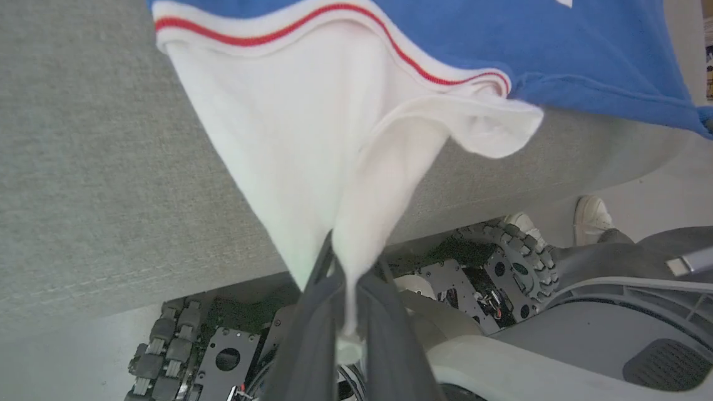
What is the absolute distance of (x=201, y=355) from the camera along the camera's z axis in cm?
35.3

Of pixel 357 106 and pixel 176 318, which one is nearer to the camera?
pixel 357 106

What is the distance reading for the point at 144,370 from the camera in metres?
0.31

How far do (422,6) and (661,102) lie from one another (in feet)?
0.78

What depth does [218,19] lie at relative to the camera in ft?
0.39

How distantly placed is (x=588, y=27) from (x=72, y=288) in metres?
0.37

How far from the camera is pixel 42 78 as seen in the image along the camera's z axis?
112 millimetres

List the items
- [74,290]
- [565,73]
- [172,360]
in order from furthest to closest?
[172,360] → [565,73] → [74,290]

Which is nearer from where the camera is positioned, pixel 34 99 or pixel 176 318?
pixel 34 99

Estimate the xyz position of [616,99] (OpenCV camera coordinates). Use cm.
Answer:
(20.6, -8.0, 23.2)

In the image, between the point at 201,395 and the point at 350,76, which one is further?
the point at 201,395

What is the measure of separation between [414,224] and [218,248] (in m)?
0.14

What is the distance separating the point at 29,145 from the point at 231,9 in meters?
0.09

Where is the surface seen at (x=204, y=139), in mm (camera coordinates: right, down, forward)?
(-71, -28, 143)

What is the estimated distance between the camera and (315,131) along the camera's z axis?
0.472 ft

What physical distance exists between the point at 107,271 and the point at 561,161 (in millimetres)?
360

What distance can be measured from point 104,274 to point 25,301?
0.03 m

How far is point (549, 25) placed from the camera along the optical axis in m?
0.21

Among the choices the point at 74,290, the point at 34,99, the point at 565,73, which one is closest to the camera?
the point at 34,99

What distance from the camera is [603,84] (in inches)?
8.82

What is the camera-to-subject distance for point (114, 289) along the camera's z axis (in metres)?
0.16

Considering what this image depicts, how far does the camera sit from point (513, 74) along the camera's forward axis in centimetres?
19.6

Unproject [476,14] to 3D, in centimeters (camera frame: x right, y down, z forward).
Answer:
(7.3, -11.4, 18.1)
